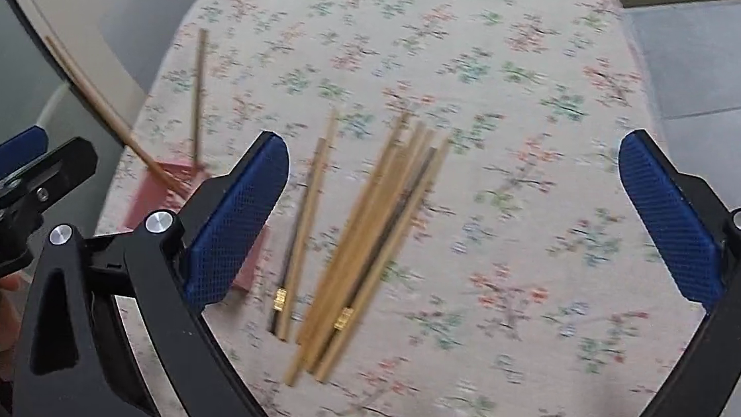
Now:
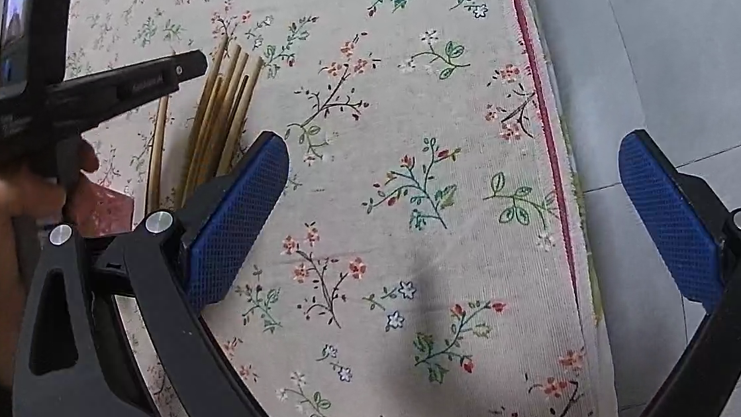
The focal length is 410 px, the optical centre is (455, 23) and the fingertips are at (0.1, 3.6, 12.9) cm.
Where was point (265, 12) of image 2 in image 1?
[449, 101]
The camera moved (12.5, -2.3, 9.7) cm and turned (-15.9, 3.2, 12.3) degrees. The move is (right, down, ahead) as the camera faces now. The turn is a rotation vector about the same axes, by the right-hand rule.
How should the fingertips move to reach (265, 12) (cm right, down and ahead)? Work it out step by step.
In image 1: (449, 101)
Lens distortion: too large to triangulate
Depth: about 29.4 cm
Right of the camera: about -14.7 cm
Down from the camera: about -0.8 cm
From the fingertips = (right, down, depth) - fingertips = (-14.7, -0.8, 29.4) - (0.1, 3.6, 12.9) = (-14.8, -4.4, 16.5) cm
Between the fingers? no
